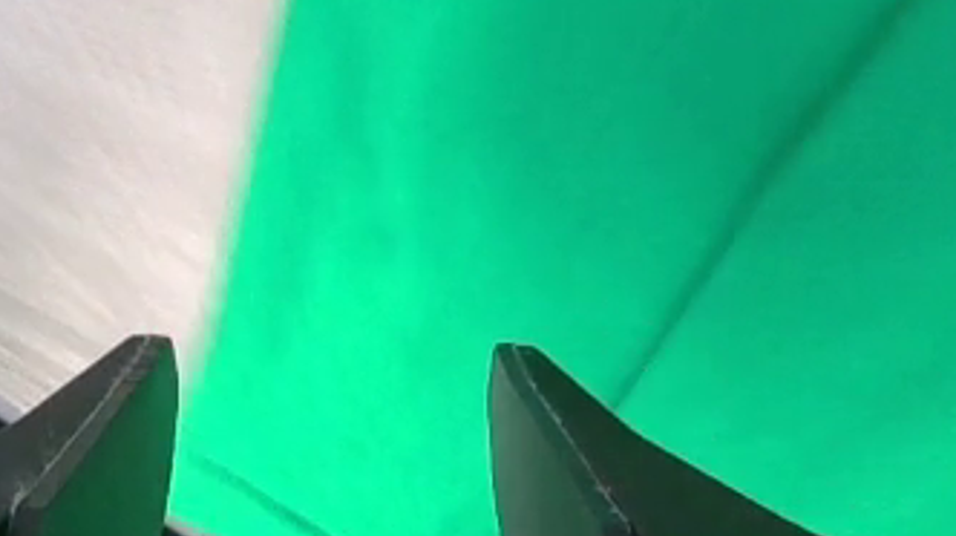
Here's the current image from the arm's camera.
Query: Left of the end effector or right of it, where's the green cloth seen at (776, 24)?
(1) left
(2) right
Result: 2
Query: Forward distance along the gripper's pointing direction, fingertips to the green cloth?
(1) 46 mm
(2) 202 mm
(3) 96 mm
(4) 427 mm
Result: 1
